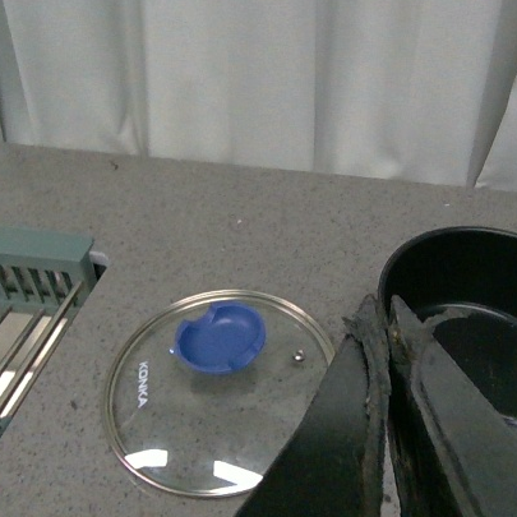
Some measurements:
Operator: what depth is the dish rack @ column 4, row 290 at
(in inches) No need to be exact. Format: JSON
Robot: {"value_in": 20}
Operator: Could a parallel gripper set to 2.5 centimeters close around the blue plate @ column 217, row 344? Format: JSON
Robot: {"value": false}
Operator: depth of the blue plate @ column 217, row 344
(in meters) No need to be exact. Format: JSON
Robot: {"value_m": 0.35}
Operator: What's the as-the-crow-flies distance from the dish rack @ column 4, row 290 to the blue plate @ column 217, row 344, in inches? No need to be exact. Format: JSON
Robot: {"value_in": 12}
